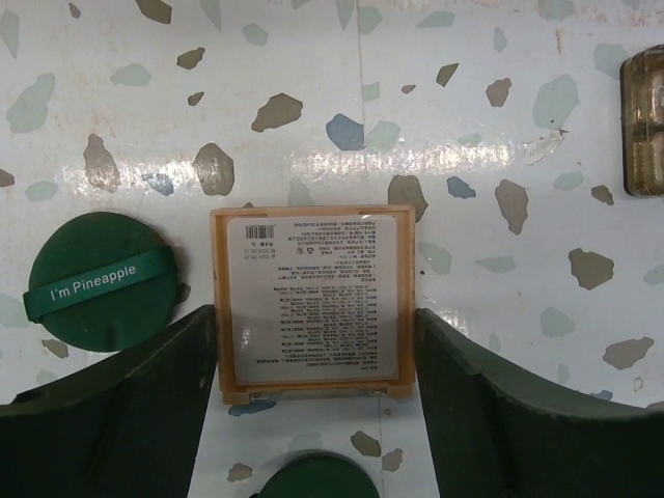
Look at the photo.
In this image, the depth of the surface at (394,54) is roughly 145 millimeters.
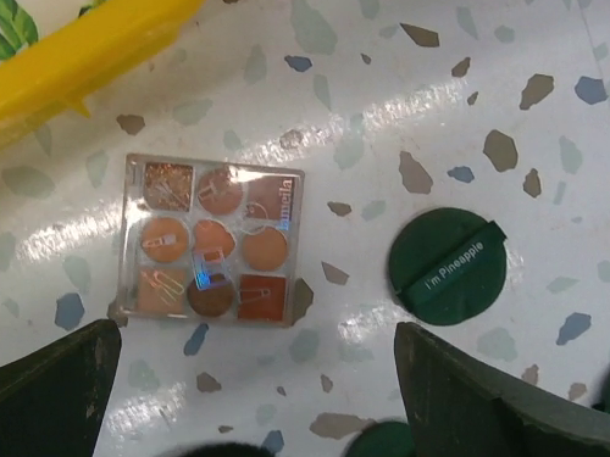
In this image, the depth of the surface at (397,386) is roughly 211 millimeters.
